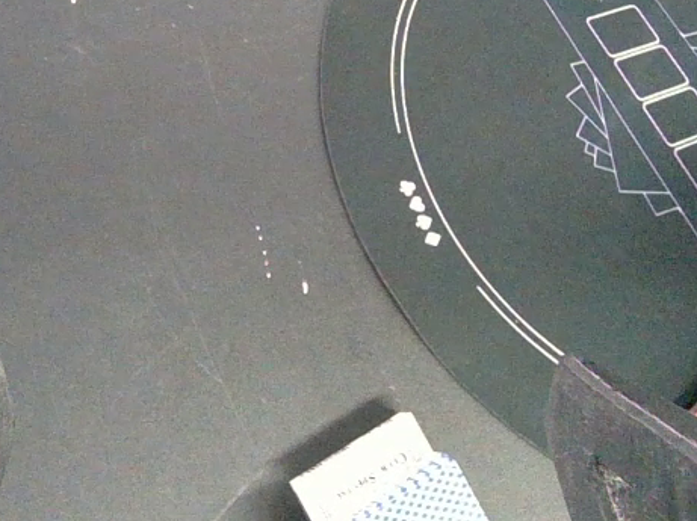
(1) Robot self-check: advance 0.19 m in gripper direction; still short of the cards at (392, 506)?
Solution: No
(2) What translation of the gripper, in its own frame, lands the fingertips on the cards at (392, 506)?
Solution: 4.8 cm right, 15.8 cm down, 9.6 cm forward
